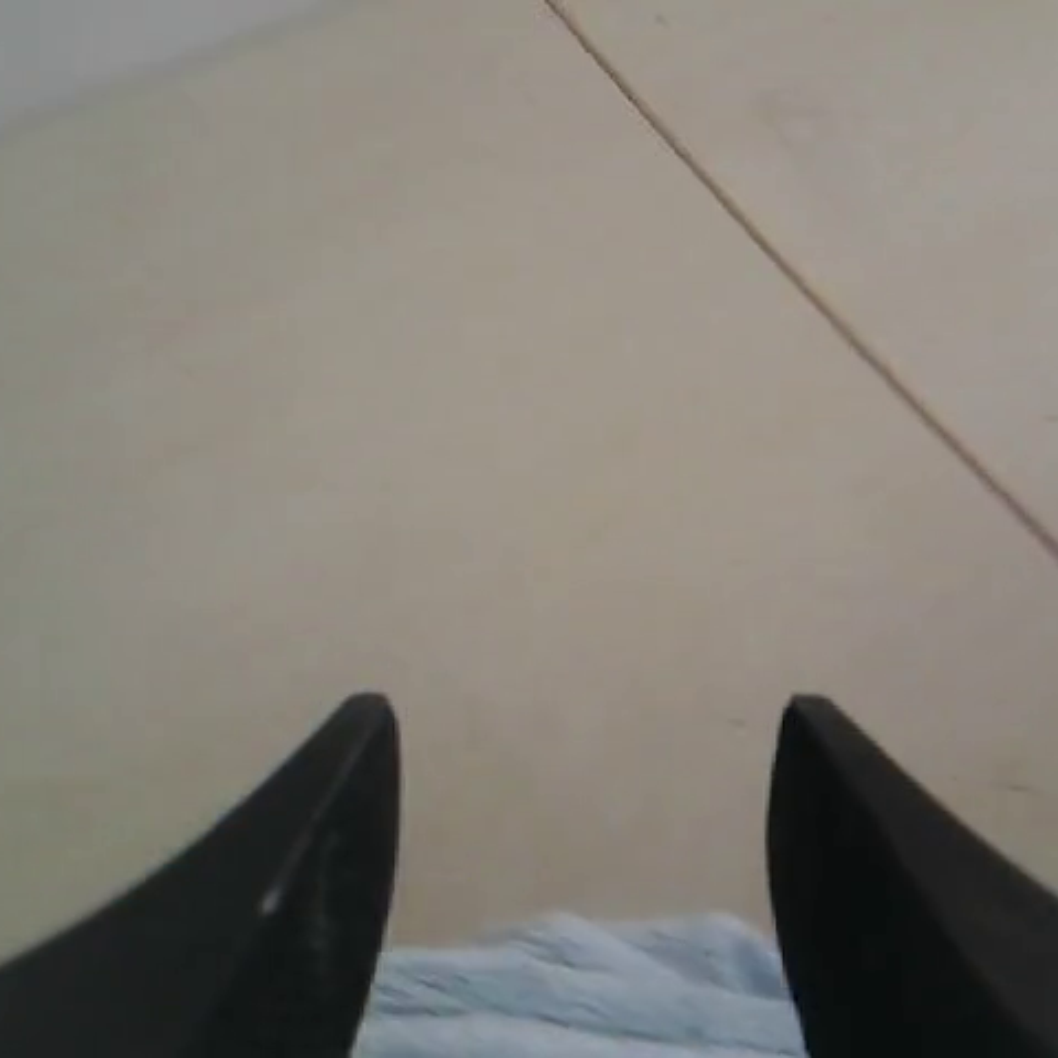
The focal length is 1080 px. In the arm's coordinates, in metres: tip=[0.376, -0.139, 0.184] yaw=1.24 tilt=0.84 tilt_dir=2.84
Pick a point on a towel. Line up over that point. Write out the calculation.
Towel: at (563, 986)
Where the gripper would land: (602, 941)
Gap right in the picture ≈ -0.010 m
Gap up in the picture ≈ -0.011 m
Picture right, in the arm's axes = (cos(yaw), sin(yaw)) = (cos(1.24), sin(1.24)) = (0.325, 0.946)
Picture up, in the arm's axes = (-sin(yaw), cos(yaw)) = (-0.946, 0.325)
Move = gap right * picture right + gap up * picture up = -0.010 * (0.325, 0.946) + (-0.011) * (-0.946, 0.325) = (0.007, -0.013) m
Target = tip + move = (0.376, -0.139) + (0.007, -0.013) = (0.383, -0.152) m
Length of the move = sqrt(0.007^2 + (-0.013)^2) = 0.015 m
Lined up before the move (within 0.02 m)? 0.015 < 0.02, so yes
